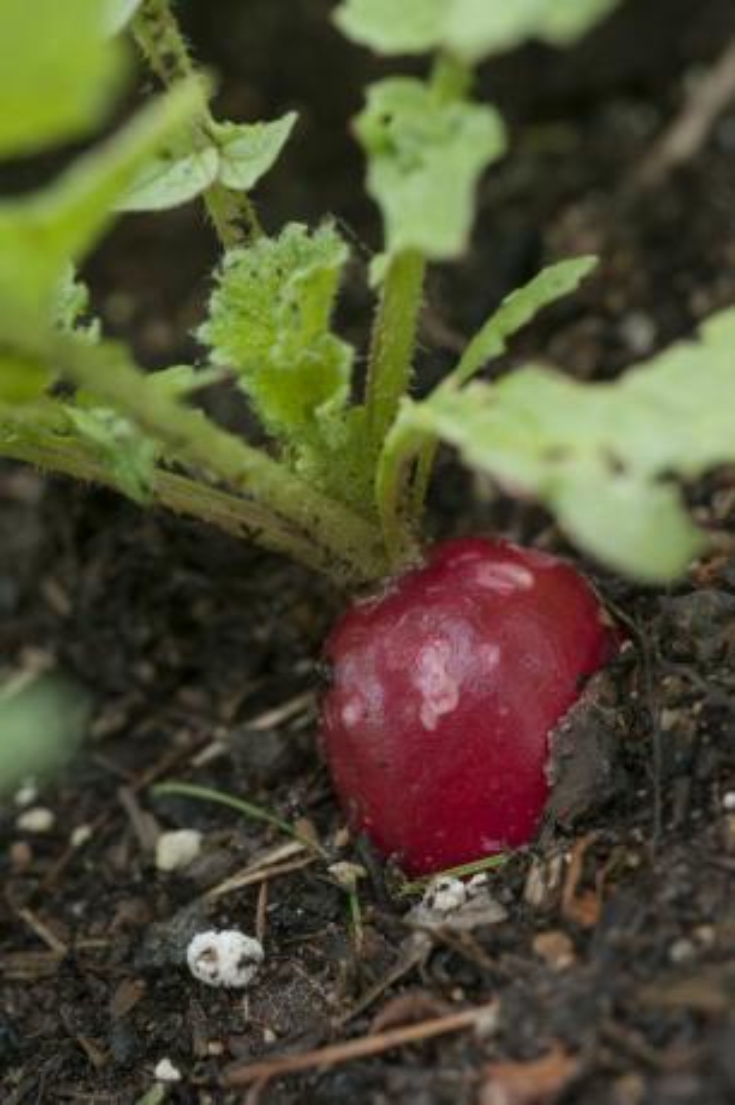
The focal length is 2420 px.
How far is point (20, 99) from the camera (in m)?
0.18
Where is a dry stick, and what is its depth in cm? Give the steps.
Position in the image: (359, 1046)
Edges: (224, 1082), (496, 1010)
Span in pixels = √((496 - 224)² + (1082 - 1010)²) = 281 px
True span ≈ 2.4 cm
Depth = focal length × true span / span in pixels = 2420 × 2.4 / 281 = 20.7 cm
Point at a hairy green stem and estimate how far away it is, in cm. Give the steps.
Position in the image: (392, 387)
Edges: (392, 568), (399, 253)
Span in pixels = √((399 - 392)² + (568 - 253)²) = 315 px
True span ≈ 2.9 cm
Depth = focal length × true span / span in pixels = 2420 × 2.9 / 315 = 22.3 cm
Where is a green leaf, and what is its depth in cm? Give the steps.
Position in the image: (282, 327)
Edges: (284, 229), (296, 445)
Span in pixels = √((296 - 284)² + (445 - 229)²) = 216 px
True span ≈ 2.0 cm
Depth = focal length × true span / span in pixels = 2420 × 2.0 / 216 = 22.4 cm
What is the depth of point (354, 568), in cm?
23.4
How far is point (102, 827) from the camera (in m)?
0.26
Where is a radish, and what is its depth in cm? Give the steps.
Position in the image: (457, 700)
Edges: (385, 853), (527, 548)
Span in pixels = √((527 - 385)² + (853 - 548)²) = 336 px
True span ≈ 3.1 cm
Depth = focal length × true span / span in pixels = 2420 × 3.1 / 336 = 22.3 cm
